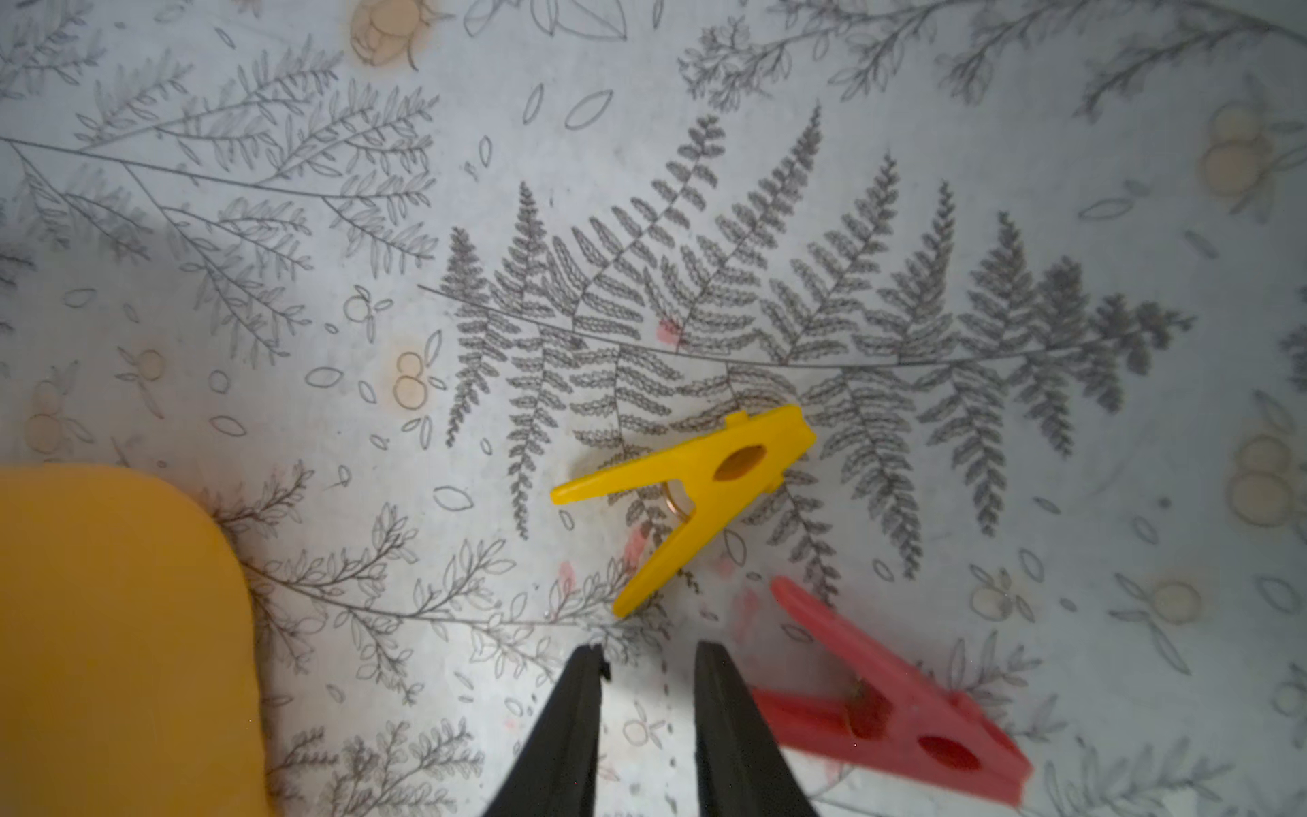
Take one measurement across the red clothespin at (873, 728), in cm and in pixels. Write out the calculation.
Actual size ≈ 2.2 cm
Edge pixels: (850, 764), (914, 665)
Size in the image = √((914 - 850)² + (764 - 665)²) = 118 px
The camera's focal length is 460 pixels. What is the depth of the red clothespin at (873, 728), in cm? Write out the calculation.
Distance from the camera = focal length × actual size / size in the image = 460 × 2.2 / 118 = 8.6 cm
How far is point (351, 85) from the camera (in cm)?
11.5
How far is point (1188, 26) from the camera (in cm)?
8.9
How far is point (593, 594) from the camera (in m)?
0.109
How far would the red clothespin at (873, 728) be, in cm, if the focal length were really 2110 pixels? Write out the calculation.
Distance from the camera = focal length × actual size / size in the image = 2110 × 2.2 / 118 = 39.3 cm
